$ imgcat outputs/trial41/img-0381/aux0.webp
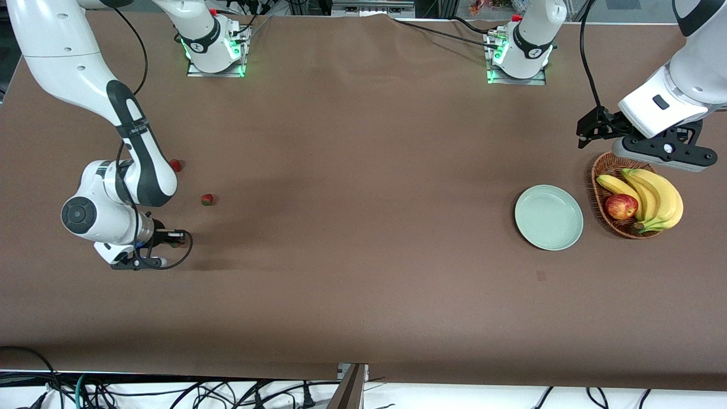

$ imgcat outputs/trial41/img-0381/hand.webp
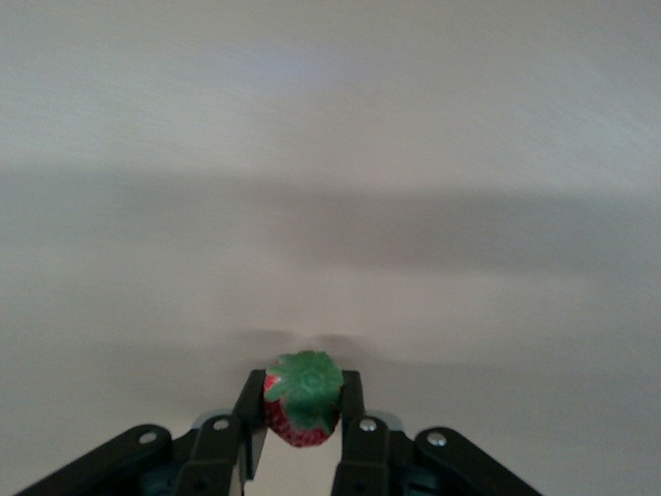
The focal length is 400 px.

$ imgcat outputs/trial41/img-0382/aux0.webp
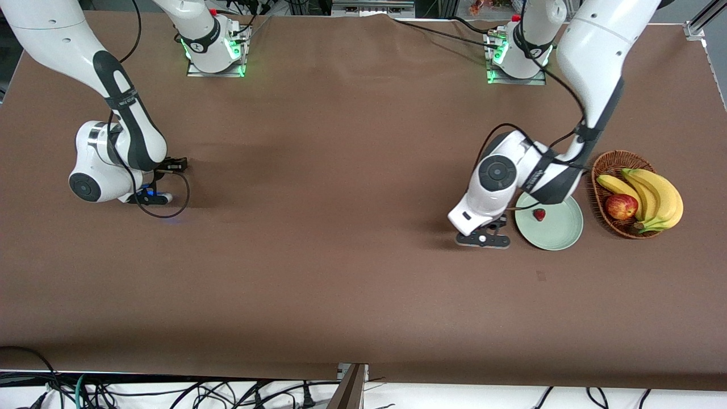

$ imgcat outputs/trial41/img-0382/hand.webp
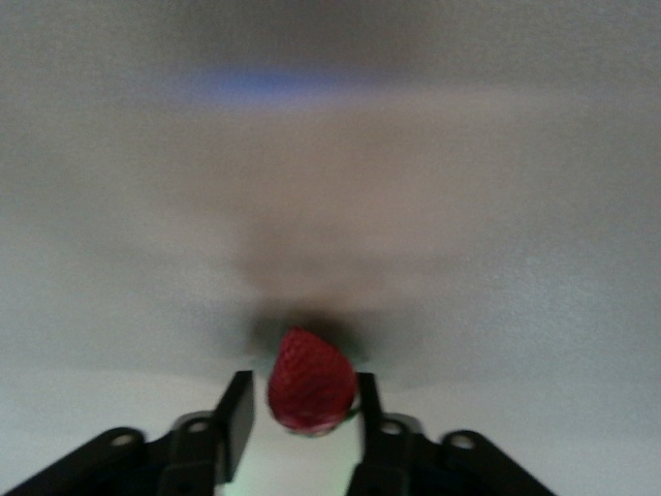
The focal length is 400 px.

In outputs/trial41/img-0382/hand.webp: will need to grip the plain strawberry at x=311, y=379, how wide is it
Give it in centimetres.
About 3.0 centimetres
